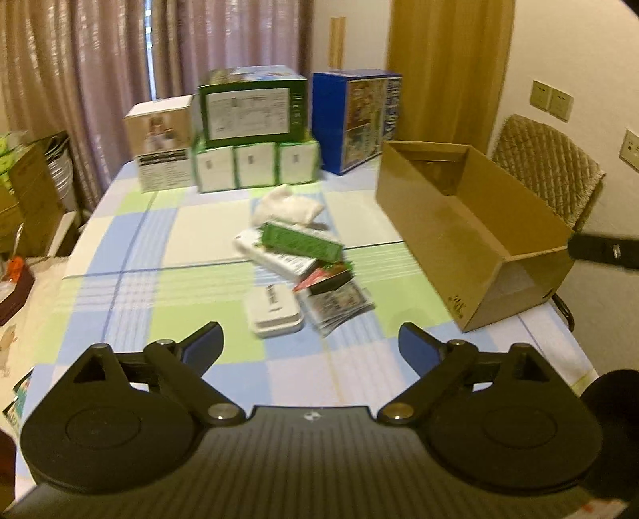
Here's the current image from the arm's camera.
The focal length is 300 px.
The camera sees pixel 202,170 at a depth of 54.9 cm.
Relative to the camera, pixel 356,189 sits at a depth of 61.7 cm.
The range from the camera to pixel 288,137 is 55.5 cm.
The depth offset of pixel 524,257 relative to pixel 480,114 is -59.8 cm.
